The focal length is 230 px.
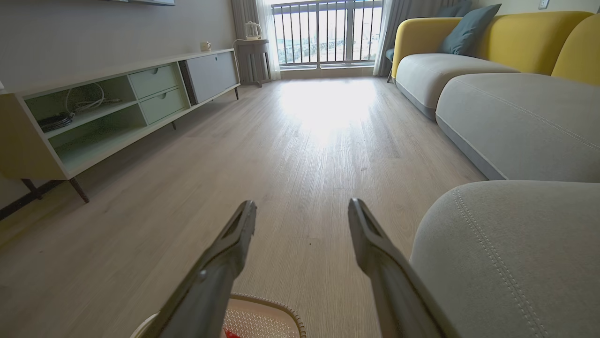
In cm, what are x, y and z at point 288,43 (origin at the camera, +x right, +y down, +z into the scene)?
(-15.2, -179.2, 330.8)

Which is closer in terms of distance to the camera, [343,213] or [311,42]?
[343,213]

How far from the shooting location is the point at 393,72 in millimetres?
2546

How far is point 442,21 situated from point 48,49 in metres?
2.928

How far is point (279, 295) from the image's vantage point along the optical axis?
0.614 metres

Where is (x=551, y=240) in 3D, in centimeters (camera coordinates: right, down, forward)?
(31.3, 9.0, 27.3)

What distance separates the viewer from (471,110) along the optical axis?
103.7cm

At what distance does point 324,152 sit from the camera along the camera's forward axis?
1.313 metres

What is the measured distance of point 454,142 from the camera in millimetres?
1214

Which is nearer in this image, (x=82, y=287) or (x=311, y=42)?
(x=82, y=287)

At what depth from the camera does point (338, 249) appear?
730mm

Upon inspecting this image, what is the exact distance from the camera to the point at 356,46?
3328 millimetres

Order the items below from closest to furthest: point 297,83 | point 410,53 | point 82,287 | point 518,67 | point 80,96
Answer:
point 82,287, point 80,96, point 518,67, point 410,53, point 297,83

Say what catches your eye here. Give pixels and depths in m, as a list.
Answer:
- balcony door (328, 33): 3.253 m
- low pale sideboard (117, 103): 1.246 m

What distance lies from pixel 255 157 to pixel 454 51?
6.292 ft

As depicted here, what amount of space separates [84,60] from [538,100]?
2.210 meters

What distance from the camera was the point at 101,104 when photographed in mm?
1248

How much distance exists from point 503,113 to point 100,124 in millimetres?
2052
